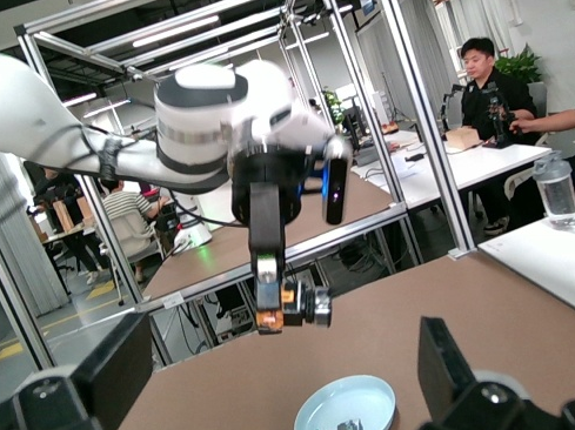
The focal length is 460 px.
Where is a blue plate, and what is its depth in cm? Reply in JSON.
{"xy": [346, 408], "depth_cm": 80.0}
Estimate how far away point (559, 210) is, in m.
1.22
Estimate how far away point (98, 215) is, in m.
1.88
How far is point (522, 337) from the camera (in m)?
0.84
